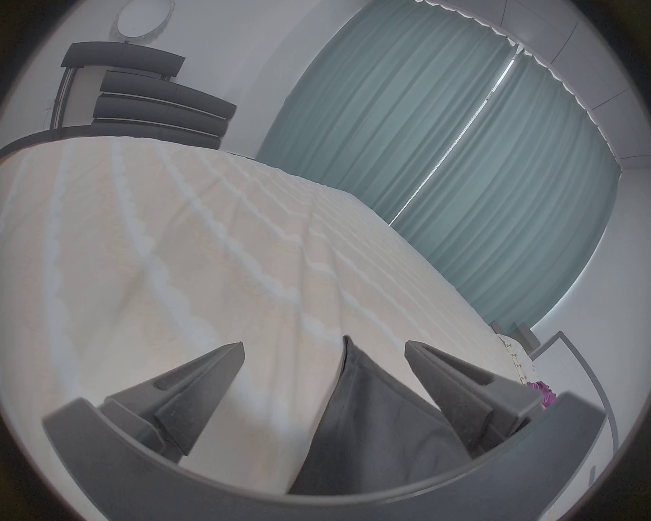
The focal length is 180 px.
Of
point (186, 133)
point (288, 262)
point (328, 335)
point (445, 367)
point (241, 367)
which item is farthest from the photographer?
point (186, 133)

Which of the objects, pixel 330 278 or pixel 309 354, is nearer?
pixel 309 354

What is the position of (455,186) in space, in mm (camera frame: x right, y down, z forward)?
(978, -559, 1079)

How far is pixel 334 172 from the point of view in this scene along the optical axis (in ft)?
4.884

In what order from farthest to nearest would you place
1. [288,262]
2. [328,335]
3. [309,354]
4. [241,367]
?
[288,262] → [328,335] → [309,354] → [241,367]

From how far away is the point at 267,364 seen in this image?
0.317 ft

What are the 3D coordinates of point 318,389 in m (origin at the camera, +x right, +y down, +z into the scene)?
(-0.005, 0.084, 0.099)

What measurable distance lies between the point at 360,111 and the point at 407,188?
31.08 inches

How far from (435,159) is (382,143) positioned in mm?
442

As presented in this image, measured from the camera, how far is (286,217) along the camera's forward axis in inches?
10.45

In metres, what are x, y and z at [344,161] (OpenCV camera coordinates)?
(0.166, -0.867, 1.422)

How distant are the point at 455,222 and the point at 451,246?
0.192 metres

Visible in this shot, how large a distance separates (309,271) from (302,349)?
0.301ft

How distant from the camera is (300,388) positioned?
94 millimetres

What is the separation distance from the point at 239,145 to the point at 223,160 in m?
1.718

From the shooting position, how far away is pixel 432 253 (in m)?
1.291

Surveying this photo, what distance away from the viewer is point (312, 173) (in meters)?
1.589

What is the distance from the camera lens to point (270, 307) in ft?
0.427

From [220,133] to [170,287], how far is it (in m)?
1.857

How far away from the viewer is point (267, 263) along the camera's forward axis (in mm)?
166

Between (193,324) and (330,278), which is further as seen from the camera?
(330,278)

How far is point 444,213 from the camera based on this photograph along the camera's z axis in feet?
3.848
